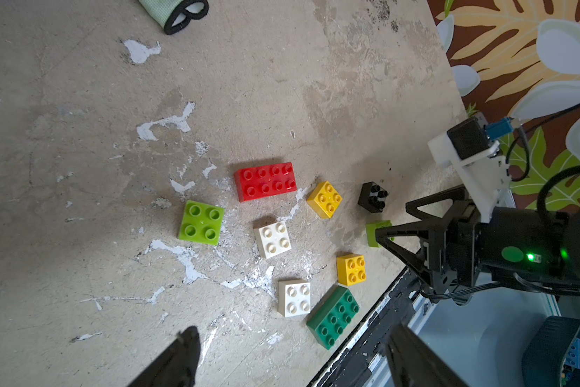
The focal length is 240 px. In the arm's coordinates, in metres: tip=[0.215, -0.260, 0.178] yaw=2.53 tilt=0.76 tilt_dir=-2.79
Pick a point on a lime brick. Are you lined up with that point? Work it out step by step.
Lime brick: pixel (203, 216)
Where the gripper would land, going straight down: (220, 279)
Gap right in the image ≈ -0.025 m
Gap up in the image ≈ 0.056 m
Image right, in the arm's axes = (cos(yaw), sin(yaw)) = (cos(2.53), sin(2.53)) = (-0.819, 0.574)
Image up, in the arm's axes = (-sin(yaw), cos(yaw)) = (-0.574, -0.819)
Move = gap right * image right + gap up * image up = -0.025 * (-0.819, 0.574) + 0.056 * (-0.574, -0.819) = (-0.012, -0.060) m
New position = tip + move = (0.215, -0.260) + (-0.012, -0.060) = (0.203, -0.320) m
Length of the move = sqrt((-0.012)^2 + (-0.060)^2) = 0.061 m
Lined up (within 0.02 m)? 0.061 >= 0.02, so no
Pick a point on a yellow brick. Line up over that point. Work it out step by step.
Yellow brick: pixel (324, 199)
Where the gripper would land, going straight down: (220, 279)
Gap right in the image ≈ 0.115 m
Gap up in the image ≈ 0.084 m
Image right, in the arm's axes = (cos(yaw), sin(yaw)) = (cos(2.53), sin(2.53)) = (-0.819, 0.574)
Image up, in the arm's axes = (-sin(yaw), cos(yaw)) = (-0.574, -0.819)
Move = gap right * image right + gap up * image up = 0.115 * (-0.819, 0.574) + 0.084 * (-0.574, -0.819) = (-0.142, -0.003) m
New position = tip + move = (0.215, -0.260) + (-0.142, -0.003) = (0.073, -0.263) m
Length of the move = sqrt((-0.142)^2 + (-0.003)^2) = 0.142 m
Lined up already (within 0.02 m)? 0.142 >= 0.02, so no
